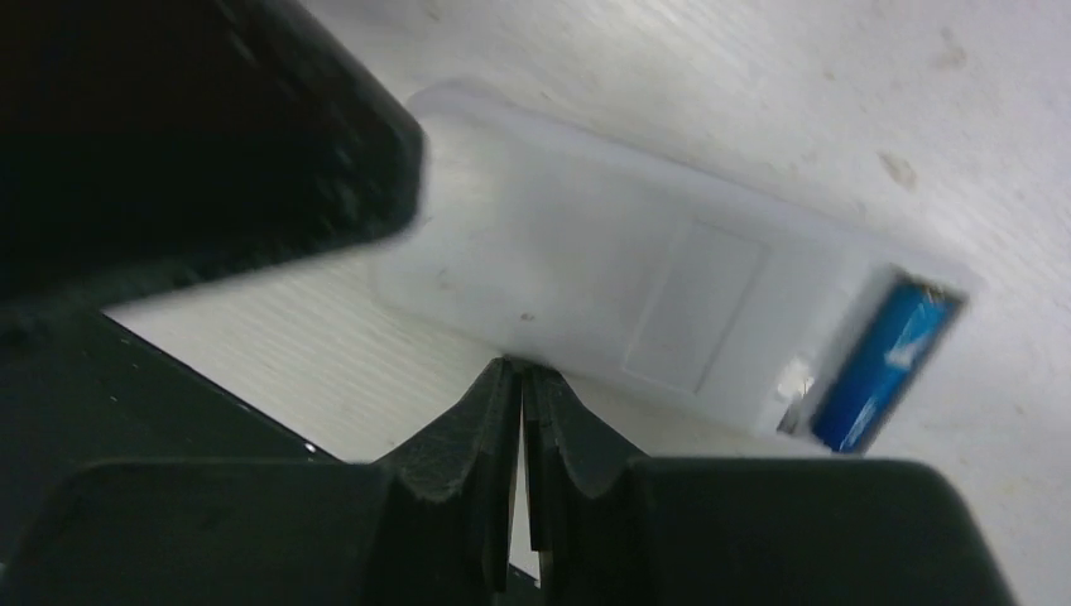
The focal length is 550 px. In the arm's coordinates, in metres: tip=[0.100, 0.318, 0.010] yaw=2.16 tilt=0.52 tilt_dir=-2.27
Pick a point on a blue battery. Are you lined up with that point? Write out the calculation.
Blue battery: pixel (916, 312)
Spot straight below the gripper: (521, 367)
Error right in the image ≈ 0.092 m
Error up in the image ≈ 0.025 m
Image right, in the arm's axes = (cos(yaw), sin(yaw)) = (cos(2.16), sin(2.16)) = (-0.556, 0.831)
Image up, in the arm's axes = (-sin(yaw), cos(yaw)) = (-0.831, -0.556)
Move = error right × image right + error up × image up = 0.092 × (-0.556, 0.831) + 0.025 × (-0.831, -0.556) = (-0.072, 0.063) m
Goal = tip + move = (0.100, 0.318) + (-0.072, 0.063) = (0.028, 0.381) m
Length of the move = √((-0.072)² + 0.063²) = 0.096 m
Lined up (within 0.02 m)? 0.096 ≥ 0.02, so no
